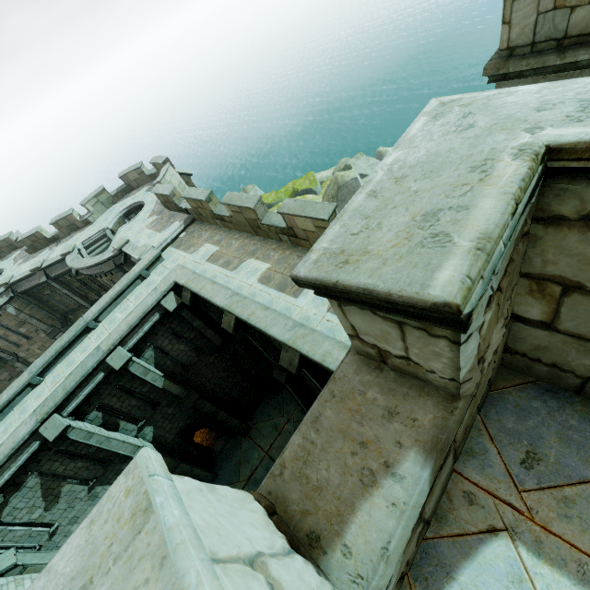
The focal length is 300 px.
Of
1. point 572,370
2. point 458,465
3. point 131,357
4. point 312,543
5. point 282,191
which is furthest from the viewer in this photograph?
point 282,191

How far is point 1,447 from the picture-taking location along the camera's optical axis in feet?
35.4

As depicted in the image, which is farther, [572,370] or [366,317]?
[572,370]

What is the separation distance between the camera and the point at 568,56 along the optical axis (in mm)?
4180

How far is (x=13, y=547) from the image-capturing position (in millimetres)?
12039

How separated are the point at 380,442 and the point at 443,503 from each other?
841 mm

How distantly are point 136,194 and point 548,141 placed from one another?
27.7 meters

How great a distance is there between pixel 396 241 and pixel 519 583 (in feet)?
6.08

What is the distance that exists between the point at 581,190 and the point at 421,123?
2.63 ft

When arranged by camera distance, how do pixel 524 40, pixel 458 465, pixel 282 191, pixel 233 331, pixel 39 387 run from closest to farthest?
1. pixel 458 465
2. pixel 524 40
3. pixel 233 331
4. pixel 39 387
5. pixel 282 191

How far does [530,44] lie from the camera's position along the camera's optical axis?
14.5 ft

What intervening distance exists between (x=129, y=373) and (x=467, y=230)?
15.2m

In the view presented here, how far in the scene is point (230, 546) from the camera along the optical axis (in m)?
0.85

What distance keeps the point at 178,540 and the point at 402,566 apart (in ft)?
4.01

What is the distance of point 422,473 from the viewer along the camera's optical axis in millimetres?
1209

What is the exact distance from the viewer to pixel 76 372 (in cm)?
1174

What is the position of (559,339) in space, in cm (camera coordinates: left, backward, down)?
(-139, -155, 23)

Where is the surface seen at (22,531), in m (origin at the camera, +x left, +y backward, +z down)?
(11.05, -11.96, 9.59)

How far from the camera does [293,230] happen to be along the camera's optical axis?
36.9 ft

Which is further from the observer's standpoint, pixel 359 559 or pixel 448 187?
pixel 359 559

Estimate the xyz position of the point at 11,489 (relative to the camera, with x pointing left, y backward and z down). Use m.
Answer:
(10.81, -11.25, 7.44)

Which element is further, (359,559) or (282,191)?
(282,191)

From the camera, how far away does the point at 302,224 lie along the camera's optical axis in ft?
34.3
